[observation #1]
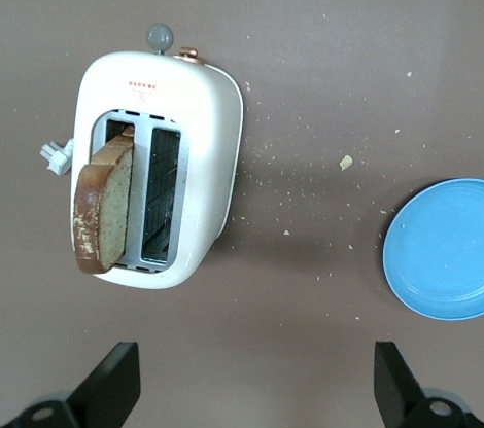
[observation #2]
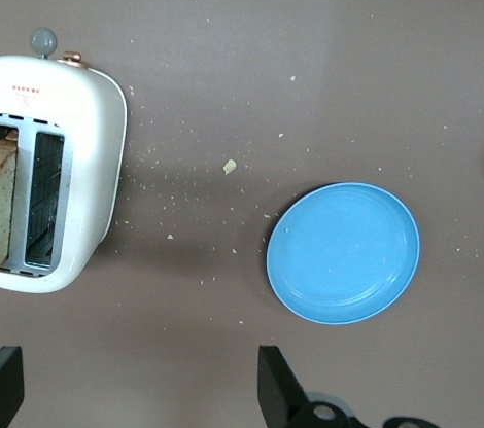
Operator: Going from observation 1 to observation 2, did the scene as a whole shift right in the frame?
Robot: No.
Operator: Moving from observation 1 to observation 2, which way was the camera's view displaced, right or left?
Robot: Right.
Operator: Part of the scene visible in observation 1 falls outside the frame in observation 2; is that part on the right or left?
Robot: Left.
